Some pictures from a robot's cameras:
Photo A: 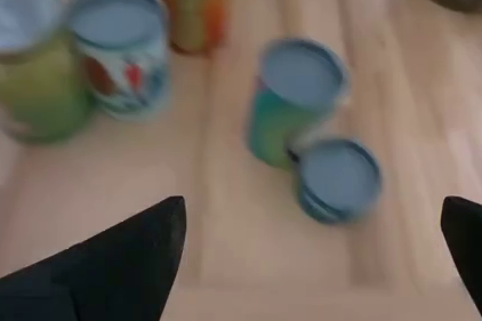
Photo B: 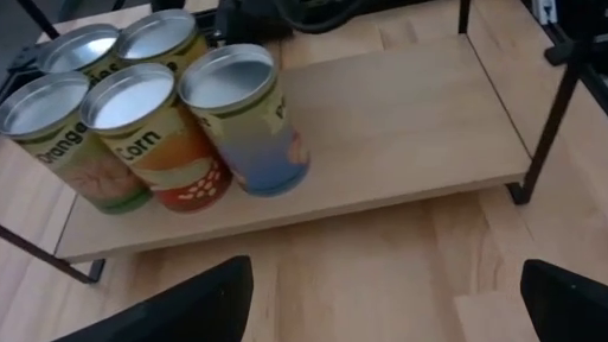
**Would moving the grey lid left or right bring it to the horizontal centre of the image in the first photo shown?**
left

